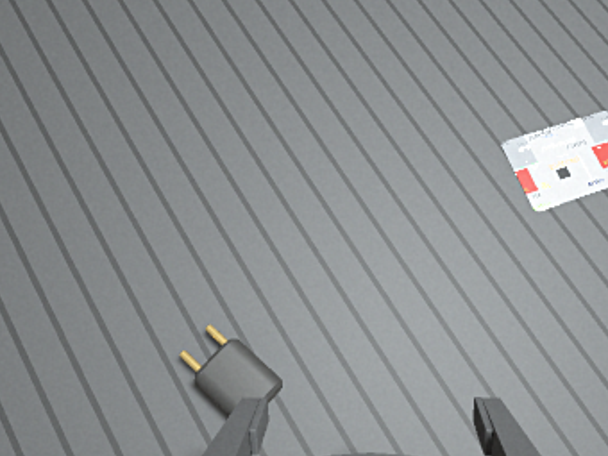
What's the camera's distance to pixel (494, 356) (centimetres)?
Approximately 28.2 centimetres

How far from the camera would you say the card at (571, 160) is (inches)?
Approximately 13.0 inches

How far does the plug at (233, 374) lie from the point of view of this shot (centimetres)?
Approximately 26.4 centimetres

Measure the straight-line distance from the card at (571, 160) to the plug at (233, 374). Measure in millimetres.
Approximately 258 millimetres

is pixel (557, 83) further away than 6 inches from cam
Yep

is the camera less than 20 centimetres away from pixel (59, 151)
Nope

